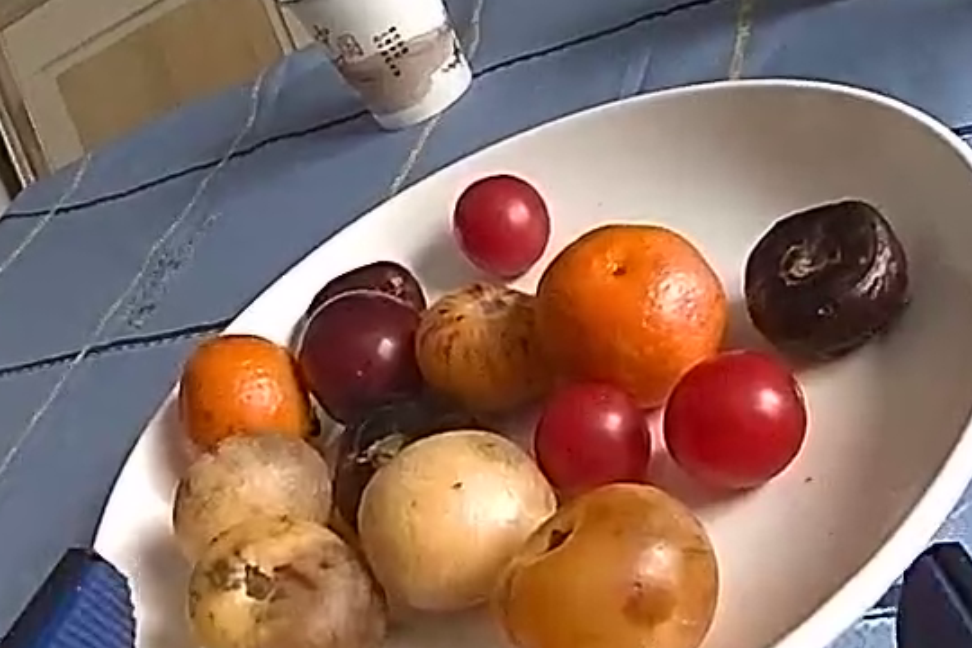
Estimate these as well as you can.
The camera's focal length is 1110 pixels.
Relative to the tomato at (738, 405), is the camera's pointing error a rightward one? no
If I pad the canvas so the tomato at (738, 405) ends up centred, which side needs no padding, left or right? left
